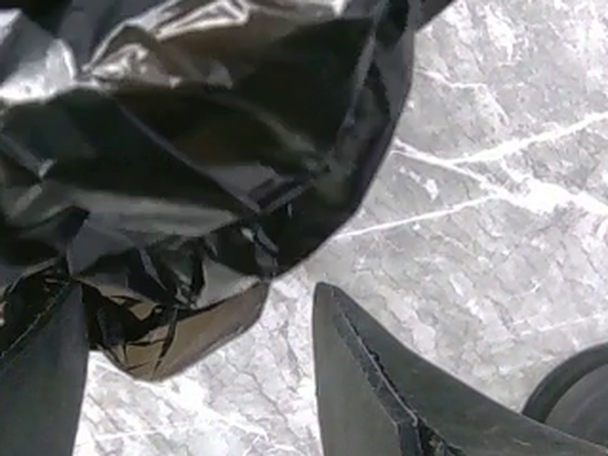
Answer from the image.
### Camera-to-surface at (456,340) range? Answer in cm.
Roughly 35.7 cm.

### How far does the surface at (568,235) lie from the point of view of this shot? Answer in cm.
Somewhere near 36.1 cm.

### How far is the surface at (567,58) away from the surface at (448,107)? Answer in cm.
roughly 5.9 cm

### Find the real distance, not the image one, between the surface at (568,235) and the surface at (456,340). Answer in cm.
It comes to 7.1 cm.

